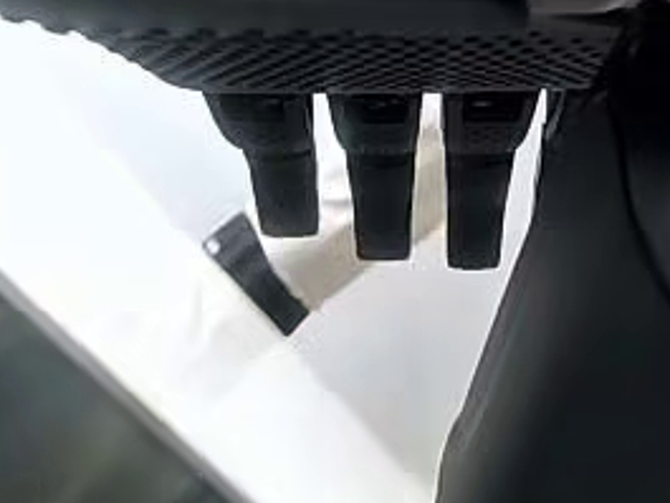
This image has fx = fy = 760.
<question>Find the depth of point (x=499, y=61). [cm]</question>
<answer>Roughly 7.2 cm.</answer>
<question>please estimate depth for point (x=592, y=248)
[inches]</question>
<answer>It's about 2.5 in away.</answer>
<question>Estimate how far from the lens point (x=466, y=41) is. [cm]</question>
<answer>About 6.9 cm.</answer>
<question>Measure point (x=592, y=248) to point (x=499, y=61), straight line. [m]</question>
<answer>I'd say 0.021 m.</answer>
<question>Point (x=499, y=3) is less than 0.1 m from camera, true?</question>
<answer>Yes.</answer>
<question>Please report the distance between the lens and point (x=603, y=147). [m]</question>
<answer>That's 0.063 m.</answer>
